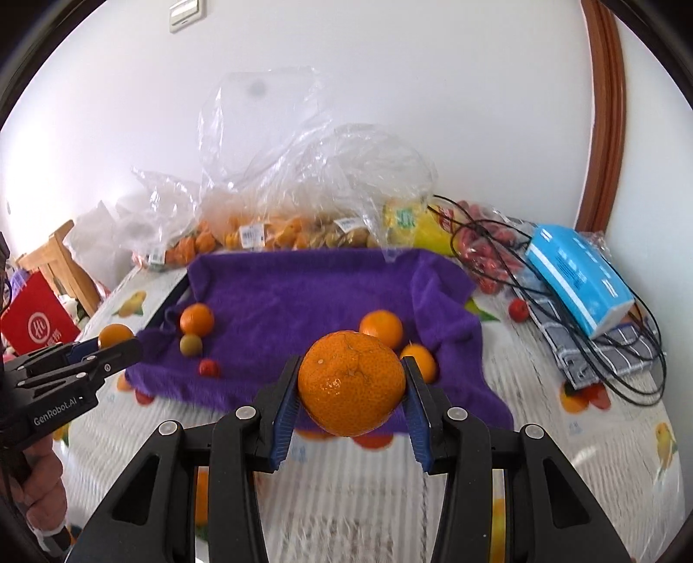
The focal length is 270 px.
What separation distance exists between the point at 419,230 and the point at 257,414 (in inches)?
13.41

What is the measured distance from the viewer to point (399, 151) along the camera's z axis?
218 mm

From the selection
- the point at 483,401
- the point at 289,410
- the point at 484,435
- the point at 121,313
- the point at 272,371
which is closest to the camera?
the point at 484,435

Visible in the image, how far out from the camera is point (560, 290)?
0.259m

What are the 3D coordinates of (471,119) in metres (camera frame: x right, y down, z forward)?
(0.201, -0.296, 0.347)

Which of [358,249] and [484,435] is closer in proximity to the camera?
[484,435]

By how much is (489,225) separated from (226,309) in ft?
1.254

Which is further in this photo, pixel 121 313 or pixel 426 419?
pixel 121 313

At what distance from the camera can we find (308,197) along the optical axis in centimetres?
34.9

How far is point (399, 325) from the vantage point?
9.45 inches

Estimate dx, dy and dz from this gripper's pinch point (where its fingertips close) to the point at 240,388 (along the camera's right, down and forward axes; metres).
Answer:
(-0.088, 0.037, 0.058)

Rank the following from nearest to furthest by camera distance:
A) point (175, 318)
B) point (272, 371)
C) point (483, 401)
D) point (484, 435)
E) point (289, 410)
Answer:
1. point (484, 435)
2. point (289, 410)
3. point (483, 401)
4. point (272, 371)
5. point (175, 318)

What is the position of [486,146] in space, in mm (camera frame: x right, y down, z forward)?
(235, -259, 373)

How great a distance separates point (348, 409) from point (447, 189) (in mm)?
454

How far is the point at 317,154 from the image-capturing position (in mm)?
287

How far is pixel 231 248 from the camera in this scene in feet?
1.411

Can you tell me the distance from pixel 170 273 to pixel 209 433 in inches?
17.00

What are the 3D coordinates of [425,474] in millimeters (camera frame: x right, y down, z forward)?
(54, 133, 160)

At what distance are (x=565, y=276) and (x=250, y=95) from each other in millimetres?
451

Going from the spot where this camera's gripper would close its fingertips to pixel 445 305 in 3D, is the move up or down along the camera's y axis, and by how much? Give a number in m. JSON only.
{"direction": "up", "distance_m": 0.027}

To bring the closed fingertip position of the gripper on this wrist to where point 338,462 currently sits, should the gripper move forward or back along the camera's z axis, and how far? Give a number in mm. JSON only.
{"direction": "forward", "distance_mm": 44}

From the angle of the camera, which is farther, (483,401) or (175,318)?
(175,318)

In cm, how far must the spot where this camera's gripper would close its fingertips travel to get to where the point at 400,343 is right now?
12.0

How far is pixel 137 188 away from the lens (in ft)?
1.522

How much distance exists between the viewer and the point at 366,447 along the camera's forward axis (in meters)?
0.183

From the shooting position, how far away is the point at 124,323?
30.0 centimetres

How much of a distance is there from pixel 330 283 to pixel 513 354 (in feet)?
0.752
